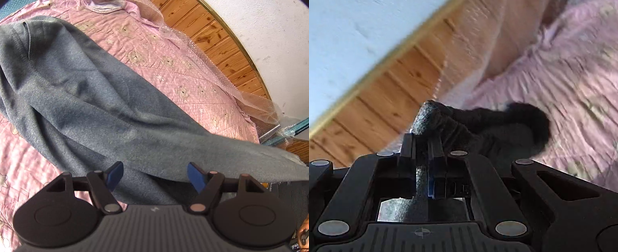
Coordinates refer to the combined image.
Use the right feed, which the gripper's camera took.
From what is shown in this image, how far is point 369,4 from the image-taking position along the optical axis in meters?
0.560

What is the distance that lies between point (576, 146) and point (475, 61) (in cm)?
31.4

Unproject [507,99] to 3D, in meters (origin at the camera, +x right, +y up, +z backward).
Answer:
(0.097, 0.058, -0.664)

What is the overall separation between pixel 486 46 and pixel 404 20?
19.0 centimetres

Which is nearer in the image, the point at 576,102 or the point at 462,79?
the point at 576,102

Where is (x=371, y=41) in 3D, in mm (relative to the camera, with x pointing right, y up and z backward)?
(-196, 180, -603)

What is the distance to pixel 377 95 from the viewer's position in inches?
26.09

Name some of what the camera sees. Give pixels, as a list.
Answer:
- cuff [484, 127]

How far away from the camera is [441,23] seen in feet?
2.001

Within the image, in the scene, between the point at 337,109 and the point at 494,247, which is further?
the point at 337,109

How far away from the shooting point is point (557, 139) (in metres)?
0.504

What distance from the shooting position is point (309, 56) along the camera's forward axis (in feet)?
1.916

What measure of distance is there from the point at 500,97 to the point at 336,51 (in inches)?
15.04

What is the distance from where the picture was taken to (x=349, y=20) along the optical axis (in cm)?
56.7

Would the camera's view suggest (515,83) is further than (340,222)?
Yes

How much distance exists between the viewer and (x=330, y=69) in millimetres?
612

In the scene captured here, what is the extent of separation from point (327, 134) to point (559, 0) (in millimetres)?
637

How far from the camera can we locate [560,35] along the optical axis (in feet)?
2.137
